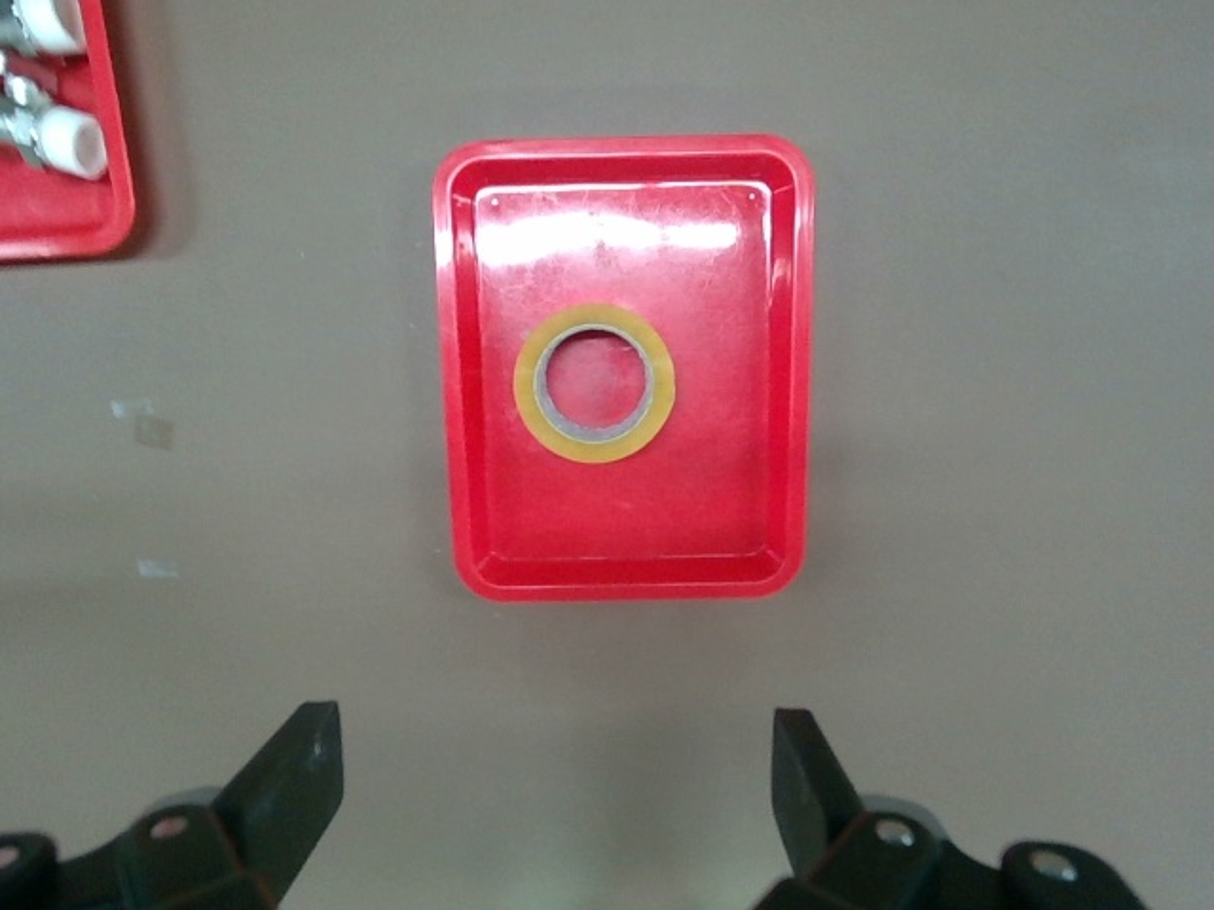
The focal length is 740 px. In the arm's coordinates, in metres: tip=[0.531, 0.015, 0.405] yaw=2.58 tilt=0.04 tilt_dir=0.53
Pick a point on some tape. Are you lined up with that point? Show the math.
Tape: pixel (579, 444)
Going straight down, the gripper lands at: (601, 463)
Offset right in the image ≈ -0.016 m
Offset up in the image ≈ 0.014 m
Image right, in the arm's axes = (cos(yaw), sin(yaw)) = (cos(2.58), sin(2.58)) = (-0.846, 0.533)
Image up, in the arm's axes = (-sin(yaw), cos(yaw)) = (-0.533, -0.846)
Move = offset right · image right + offset up · image up = -0.016 · (-0.846, 0.533) + 0.014 · (-0.533, -0.846) = (0.006, -0.020) m
Goal = tip + move = (0.531, 0.015) + (0.006, -0.020) = (0.537, -0.005) m
Length of the move = √(0.006² + (-0.020)²) = 0.021 m
Lined up (within 0.02 m)? 0.021 ≥ 0.02, so no
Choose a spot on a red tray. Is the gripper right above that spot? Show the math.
Red tray: pixel (685, 232)
Going straight down, the gripper lands at: (601, 463)
Offset right in the image ≈ 0.063 m
Offset up in the image ≈ 0.163 m
Image right, in the arm's axes = (cos(yaw), sin(yaw)) = (cos(2.58), sin(2.58)) = (-0.846, 0.533)
Image up, in the arm's axes = (-sin(yaw), cos(yaw)) = (-0.533, -0.846)
Move = offset right · image right + offset up · image up = 0.063 · (-0.846, 0.533) + 0.163 · (-0.533, -0.846) = (-0.140, -0.104) m
Goal = tip + move = (0.531, 0.015) + (-0.140, -0.104) = (0.391, -0.089) m
Length of the move = √((-0.140)² + (-0.104)²) = 0.174 m
Lined up (within 0.02 m)? 0.174 ≥ 0.02, so no
